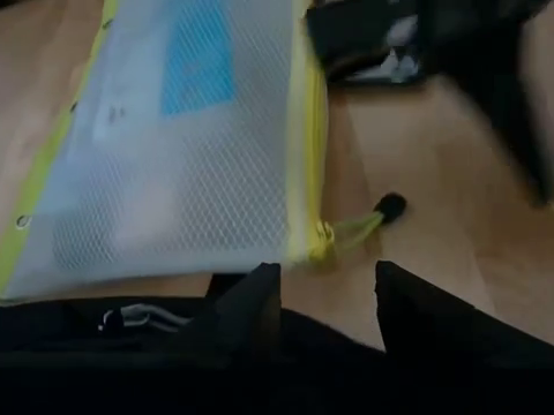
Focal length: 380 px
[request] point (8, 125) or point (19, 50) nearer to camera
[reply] Point (8, 125).
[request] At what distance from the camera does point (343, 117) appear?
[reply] 26 centimeters.
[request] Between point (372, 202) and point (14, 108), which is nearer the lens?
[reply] Point (372, 202).
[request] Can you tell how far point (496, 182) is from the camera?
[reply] 20 centimeters.
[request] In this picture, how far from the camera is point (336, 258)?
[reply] 21 centimeters.
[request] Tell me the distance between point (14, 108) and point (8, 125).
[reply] 2 centimeters.
